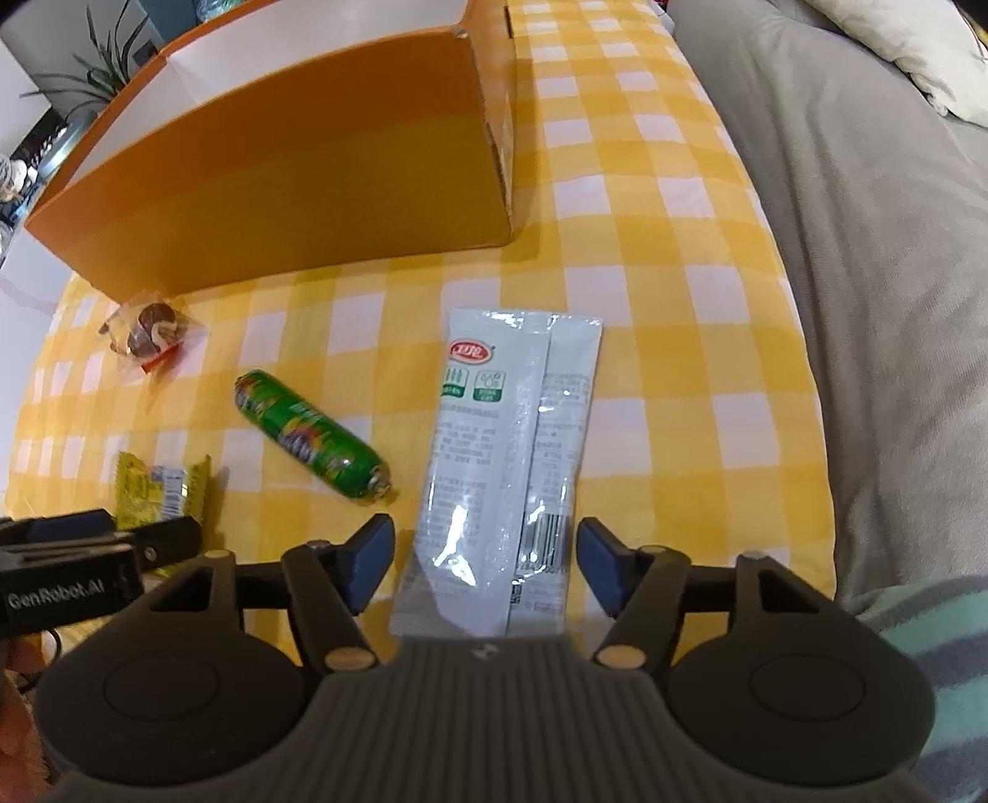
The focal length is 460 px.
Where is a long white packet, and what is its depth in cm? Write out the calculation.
Pixel: (457, 578)
Endpoints: (428, 467), (527, 482)
Apparent size = √((527 - 428)² + (482 - 467)²) = 100 px
Real size ≈ 3.8 cm
Depth = focal length · real size / apparent size = 460 · 3.8 / 100 = 17.5 cm
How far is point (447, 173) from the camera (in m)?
0.17
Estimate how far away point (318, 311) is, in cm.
22.0
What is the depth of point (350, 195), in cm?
18.1
